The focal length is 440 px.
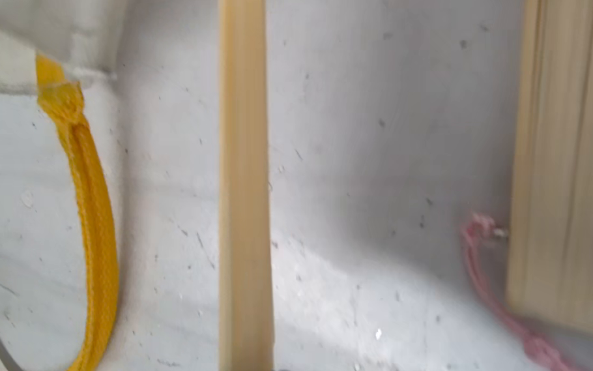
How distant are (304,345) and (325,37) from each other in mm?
94

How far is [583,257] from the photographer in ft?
0.353

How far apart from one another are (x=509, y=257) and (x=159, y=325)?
0.437 ft

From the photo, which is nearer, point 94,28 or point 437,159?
point 94,28

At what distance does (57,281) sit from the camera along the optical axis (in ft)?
0.695

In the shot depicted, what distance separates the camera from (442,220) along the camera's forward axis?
0.126m

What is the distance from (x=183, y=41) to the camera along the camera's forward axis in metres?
0.159

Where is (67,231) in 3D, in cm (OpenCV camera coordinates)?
(-11.2, 2.0, 20.4)

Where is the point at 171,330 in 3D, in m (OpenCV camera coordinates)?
(-0.052, 0.055, 0.179)

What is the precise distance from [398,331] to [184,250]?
0.083 meters

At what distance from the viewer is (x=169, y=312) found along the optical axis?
179 millimetres

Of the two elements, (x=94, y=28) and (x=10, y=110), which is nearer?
(x=94, y=28)

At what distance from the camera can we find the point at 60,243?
20.8 cm

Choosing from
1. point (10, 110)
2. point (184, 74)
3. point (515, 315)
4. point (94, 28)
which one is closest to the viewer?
point (94, 28)

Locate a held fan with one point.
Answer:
[240, 96]

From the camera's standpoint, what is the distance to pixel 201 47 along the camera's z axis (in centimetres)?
15.6

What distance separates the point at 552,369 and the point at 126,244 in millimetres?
153

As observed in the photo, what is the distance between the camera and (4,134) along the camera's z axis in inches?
8.65
